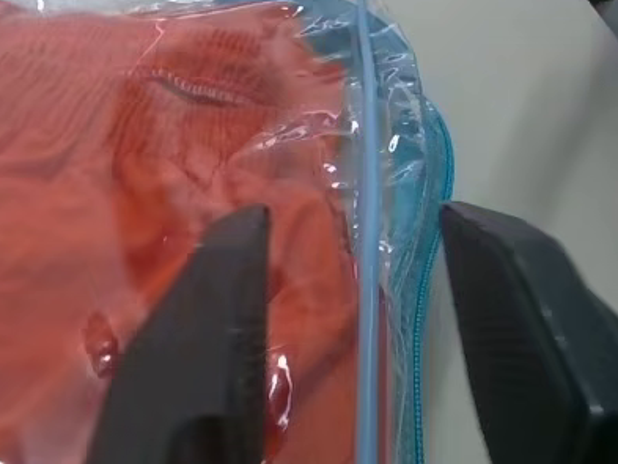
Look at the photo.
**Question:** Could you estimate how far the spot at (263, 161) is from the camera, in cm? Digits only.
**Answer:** 17.0

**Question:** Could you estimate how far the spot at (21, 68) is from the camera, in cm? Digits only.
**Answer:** 18.7

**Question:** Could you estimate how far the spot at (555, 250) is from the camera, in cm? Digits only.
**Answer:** 7.7

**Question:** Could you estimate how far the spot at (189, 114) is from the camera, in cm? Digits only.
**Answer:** 18.0

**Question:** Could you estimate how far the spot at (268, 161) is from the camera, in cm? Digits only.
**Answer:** 17.0

